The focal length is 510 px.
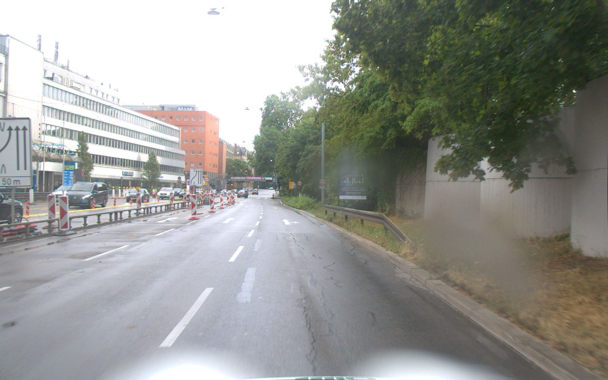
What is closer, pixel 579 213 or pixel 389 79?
pixel 579 213

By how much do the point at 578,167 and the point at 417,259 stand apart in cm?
339

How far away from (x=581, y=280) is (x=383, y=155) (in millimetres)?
15398

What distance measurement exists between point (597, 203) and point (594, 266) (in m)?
1.20

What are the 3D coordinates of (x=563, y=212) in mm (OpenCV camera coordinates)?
(5706, 554, 11447)

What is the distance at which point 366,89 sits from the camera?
63.8 ft

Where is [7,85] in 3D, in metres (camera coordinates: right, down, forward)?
(-37.70, -12.08, 63.87)

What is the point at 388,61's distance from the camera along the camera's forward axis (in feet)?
33.2

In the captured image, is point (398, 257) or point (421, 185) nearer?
point (398, 257)

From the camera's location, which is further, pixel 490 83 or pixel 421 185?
pixel 421 185

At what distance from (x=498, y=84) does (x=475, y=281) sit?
12.5ft

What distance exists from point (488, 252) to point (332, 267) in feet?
11.6

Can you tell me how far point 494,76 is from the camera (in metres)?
8.53

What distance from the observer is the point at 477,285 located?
7564mm

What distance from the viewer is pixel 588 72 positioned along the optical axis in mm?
9469

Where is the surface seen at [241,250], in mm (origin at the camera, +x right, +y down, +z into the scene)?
(-1726, 1534, 13007)

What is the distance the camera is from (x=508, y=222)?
12.6m

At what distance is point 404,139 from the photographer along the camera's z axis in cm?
2221

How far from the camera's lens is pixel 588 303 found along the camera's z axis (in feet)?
20.3

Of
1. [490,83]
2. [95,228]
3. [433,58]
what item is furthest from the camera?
[95,228]

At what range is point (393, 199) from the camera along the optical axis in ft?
77.6

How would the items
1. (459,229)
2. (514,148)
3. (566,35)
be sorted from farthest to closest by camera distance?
1. (459,229)
2. (514,148)
3. (566,35)

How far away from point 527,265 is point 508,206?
137 inches
